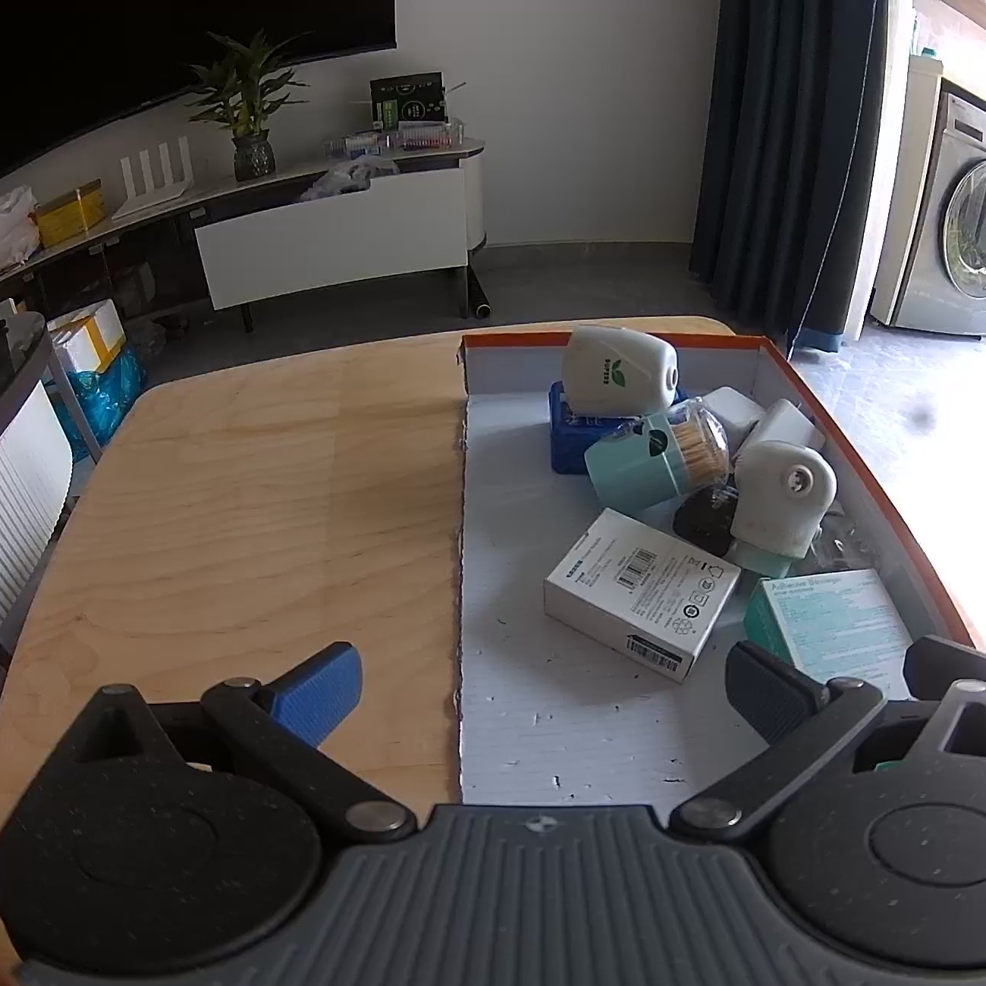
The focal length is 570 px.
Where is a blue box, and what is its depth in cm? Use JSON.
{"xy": [571, 433], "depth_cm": 30.8}
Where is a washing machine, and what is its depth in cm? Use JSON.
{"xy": [975, 210], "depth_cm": 110.6}
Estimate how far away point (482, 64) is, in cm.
110.6
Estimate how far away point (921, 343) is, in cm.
139.3
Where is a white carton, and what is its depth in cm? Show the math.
Location: (634, 587)
Edge pixels: (568, 552), (712, 627)
Apparent span = √((712 - 568)² + (627 - 552)²) = 162 px
True span ≈ 7.4 cm
Depth = focal length × true span / apparent span = 570 × 7.4 / 162 = 26.0 cm
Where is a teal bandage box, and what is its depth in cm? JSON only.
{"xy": [836, 624], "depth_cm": 23.2}
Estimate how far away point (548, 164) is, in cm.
135.4
